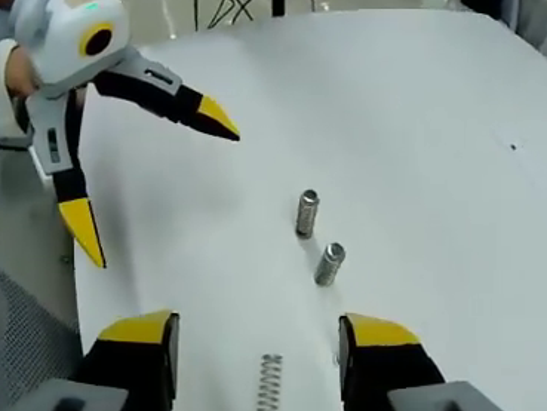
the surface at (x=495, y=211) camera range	30.4 cm.
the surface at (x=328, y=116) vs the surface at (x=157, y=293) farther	The surface at (x=328, y=116).
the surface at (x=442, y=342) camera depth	22.8 cm.
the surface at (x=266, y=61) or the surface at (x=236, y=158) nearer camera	The surface at (x=236, y=158).
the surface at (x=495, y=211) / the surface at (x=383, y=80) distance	26.1 cm.
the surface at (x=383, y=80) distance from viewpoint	44.3 cm.
